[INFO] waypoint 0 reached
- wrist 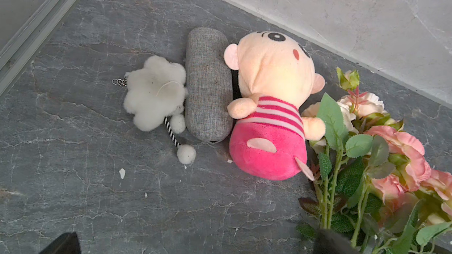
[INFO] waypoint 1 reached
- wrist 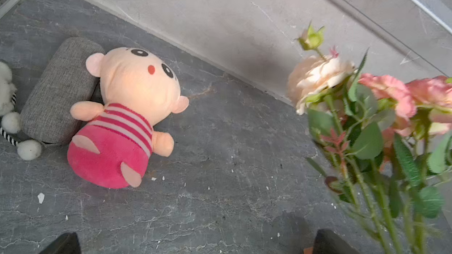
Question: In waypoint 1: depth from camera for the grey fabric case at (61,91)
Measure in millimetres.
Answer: 300 millimetres.

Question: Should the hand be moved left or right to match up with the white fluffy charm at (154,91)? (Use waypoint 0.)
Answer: Left.

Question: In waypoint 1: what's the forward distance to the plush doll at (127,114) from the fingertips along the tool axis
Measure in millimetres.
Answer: 192 millimetres.

